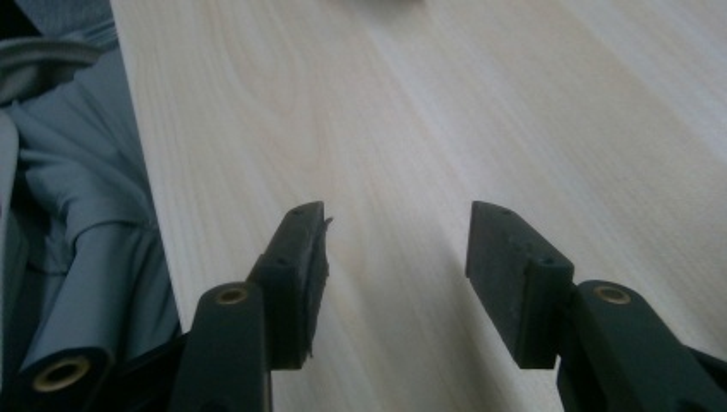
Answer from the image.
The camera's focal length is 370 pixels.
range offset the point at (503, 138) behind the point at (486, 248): 0.058m
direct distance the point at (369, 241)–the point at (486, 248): 0.054m
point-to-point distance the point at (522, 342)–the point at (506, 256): 0.016m
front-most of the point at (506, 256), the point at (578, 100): the point at (506, 256)
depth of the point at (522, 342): 0.067m
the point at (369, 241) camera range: 0.132m
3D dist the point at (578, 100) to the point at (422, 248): 0.086m
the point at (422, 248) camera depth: 0.129m
